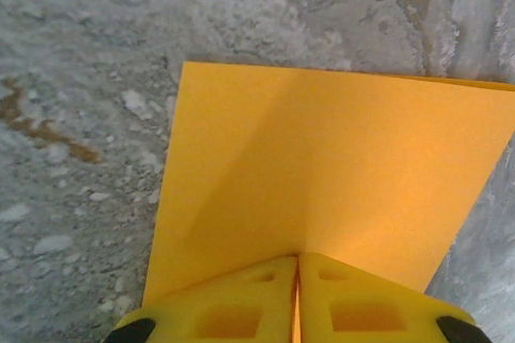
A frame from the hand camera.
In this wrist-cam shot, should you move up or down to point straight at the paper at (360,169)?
up
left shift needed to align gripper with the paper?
No.
